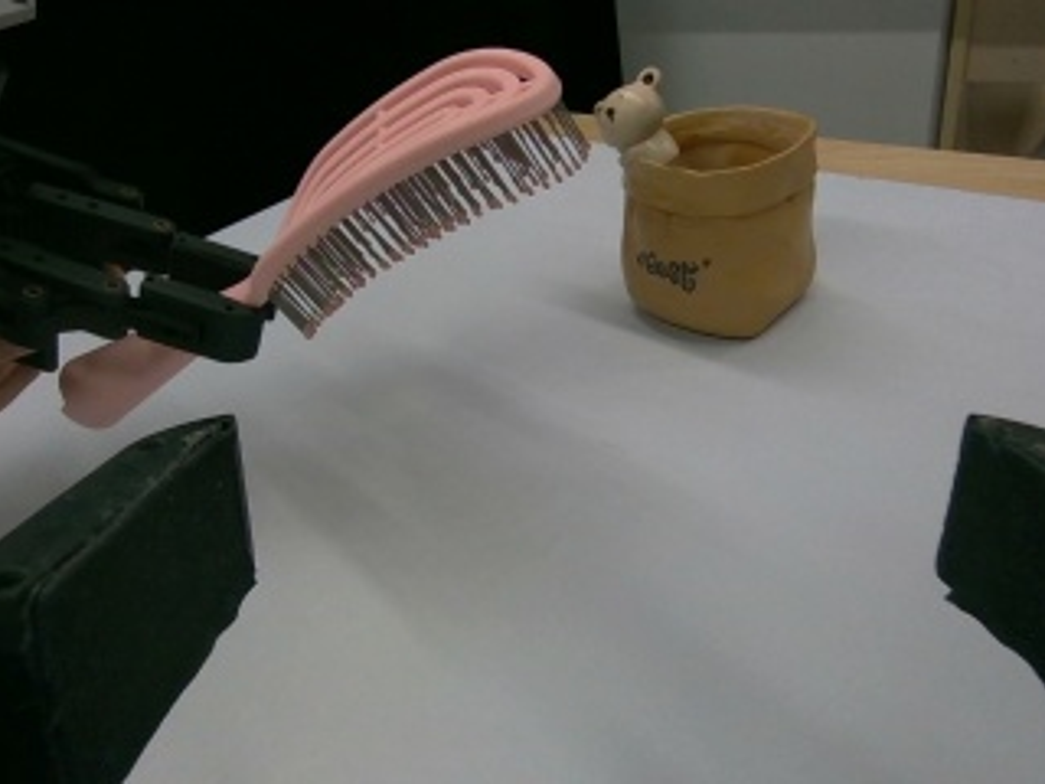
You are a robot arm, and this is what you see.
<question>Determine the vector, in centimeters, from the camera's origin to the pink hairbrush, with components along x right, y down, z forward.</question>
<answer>(-3.6, -6.7, 19.8)</answer>
